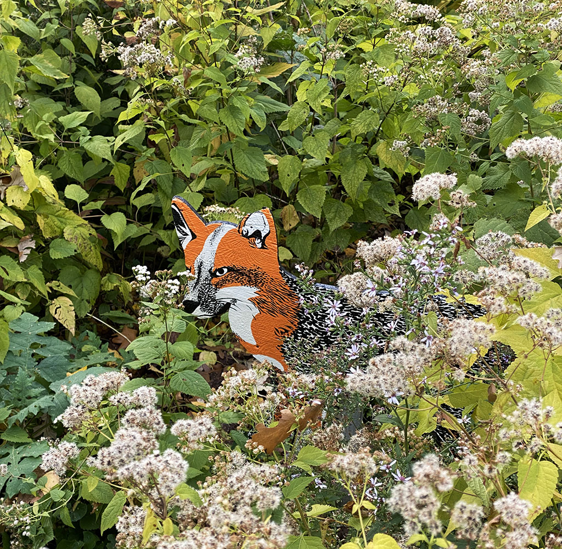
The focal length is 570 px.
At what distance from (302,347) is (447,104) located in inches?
44.2

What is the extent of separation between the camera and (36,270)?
7.97 ft

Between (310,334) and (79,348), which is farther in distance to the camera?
(79,348)

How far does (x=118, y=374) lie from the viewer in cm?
129

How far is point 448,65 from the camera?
2252 mm

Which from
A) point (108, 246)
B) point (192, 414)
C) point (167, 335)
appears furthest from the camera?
point (108, 246)

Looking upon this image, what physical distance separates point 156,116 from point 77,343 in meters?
1.08

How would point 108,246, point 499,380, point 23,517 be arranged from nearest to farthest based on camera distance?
point 499,380, point 23,517, point 108,246

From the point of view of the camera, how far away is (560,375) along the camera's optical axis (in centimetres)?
106

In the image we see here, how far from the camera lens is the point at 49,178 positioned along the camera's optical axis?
8.73 feet

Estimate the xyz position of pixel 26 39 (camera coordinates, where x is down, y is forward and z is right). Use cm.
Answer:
(-139, 336, -151)

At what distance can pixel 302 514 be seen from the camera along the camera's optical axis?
43.8 inches

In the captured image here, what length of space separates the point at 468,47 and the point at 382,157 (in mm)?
538

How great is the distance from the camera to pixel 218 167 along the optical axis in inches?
105

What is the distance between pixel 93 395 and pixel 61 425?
102 cm

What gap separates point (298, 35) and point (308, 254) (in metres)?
0.97

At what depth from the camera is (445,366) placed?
3.46 ft

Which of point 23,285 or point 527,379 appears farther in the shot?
point 23,285

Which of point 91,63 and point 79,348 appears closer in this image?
point 79,348

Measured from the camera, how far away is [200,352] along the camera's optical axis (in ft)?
8.46

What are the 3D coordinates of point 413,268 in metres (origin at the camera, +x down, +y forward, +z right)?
(-0.01, 1.21, 0.28)

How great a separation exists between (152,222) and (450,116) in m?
1.72

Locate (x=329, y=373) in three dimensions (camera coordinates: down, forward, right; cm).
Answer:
(24, 136, 11)
